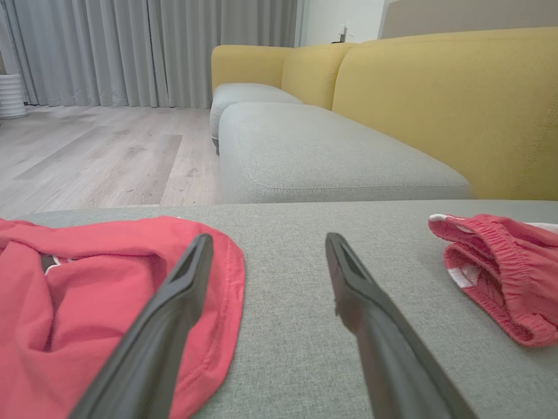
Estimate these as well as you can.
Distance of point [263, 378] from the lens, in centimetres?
16.5 centimetres
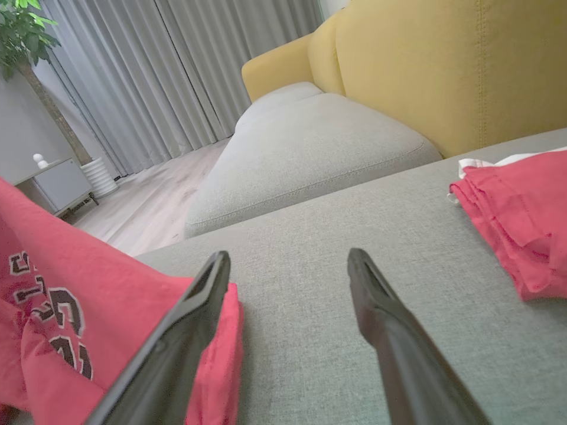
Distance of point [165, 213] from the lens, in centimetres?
185.6 centimetres
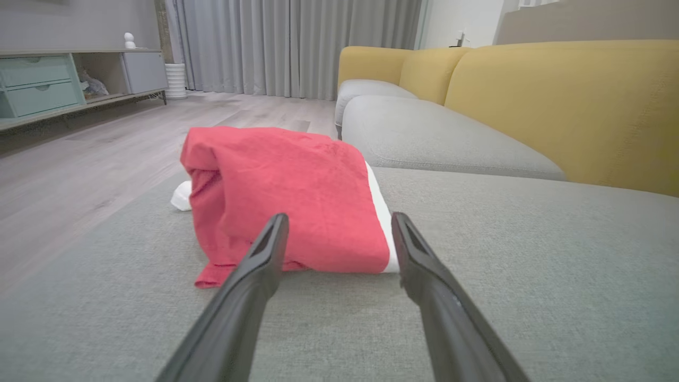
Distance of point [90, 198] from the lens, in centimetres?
99.9 centimetres
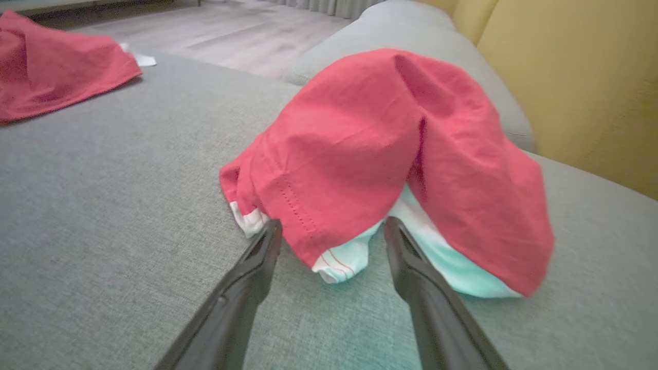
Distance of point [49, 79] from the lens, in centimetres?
22.3 centimetres
